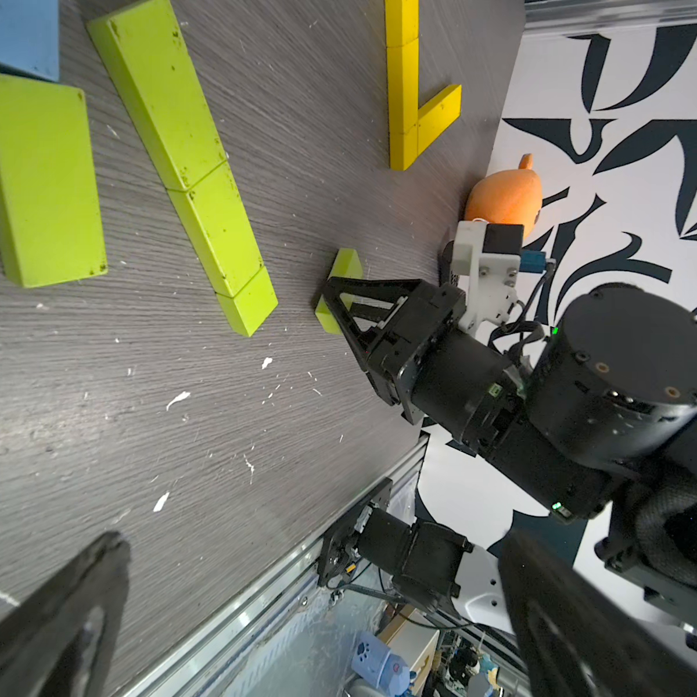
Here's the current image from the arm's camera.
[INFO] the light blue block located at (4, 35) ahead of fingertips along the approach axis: 7.5 cm
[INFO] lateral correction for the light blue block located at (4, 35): left: 8.8 cm
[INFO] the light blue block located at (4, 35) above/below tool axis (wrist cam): up: 11.0 cm
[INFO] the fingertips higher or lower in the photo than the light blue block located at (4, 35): lower
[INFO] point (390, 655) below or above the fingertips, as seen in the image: below
